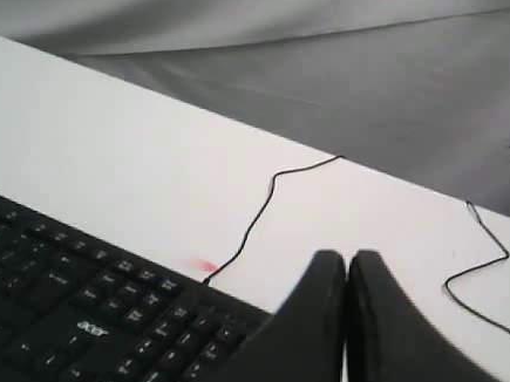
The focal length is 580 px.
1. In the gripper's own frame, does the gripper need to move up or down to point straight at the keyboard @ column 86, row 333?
down
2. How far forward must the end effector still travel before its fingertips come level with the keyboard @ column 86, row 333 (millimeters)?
223 mm
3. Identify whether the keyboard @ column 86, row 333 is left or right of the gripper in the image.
left
